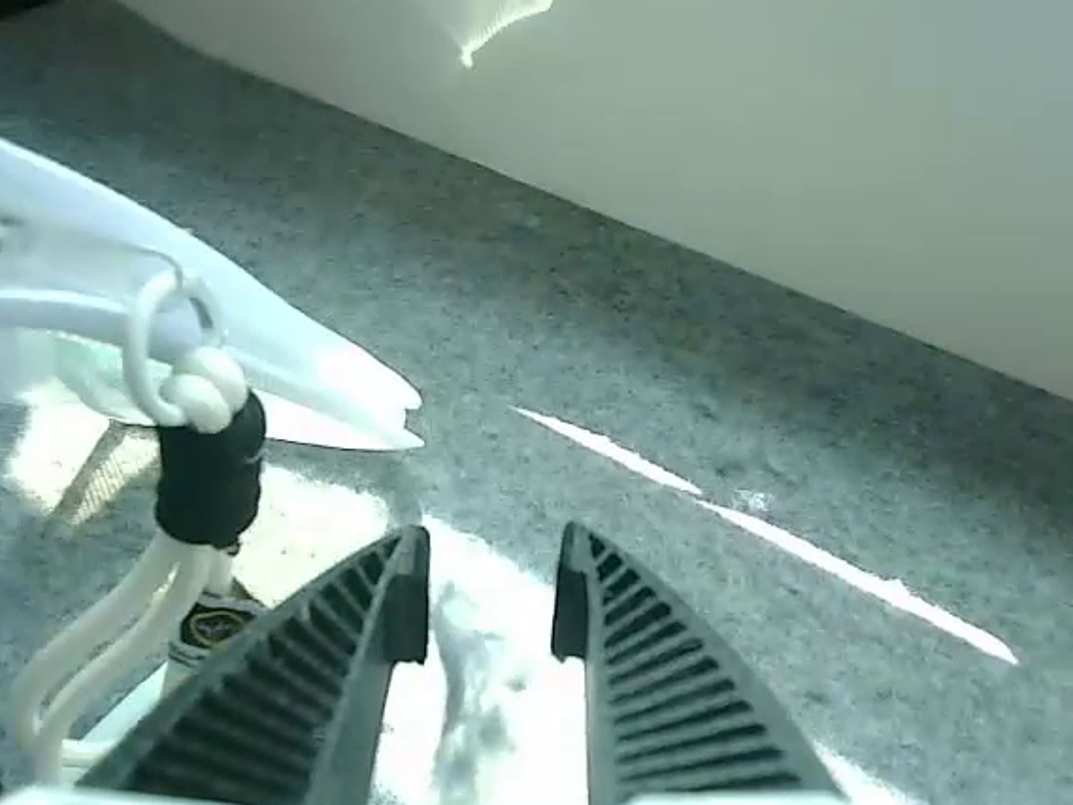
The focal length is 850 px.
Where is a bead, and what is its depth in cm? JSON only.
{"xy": [208, 468], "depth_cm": 13.1}
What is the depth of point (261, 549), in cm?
28.7
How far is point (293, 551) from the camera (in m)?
0.288
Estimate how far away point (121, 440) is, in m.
0.318
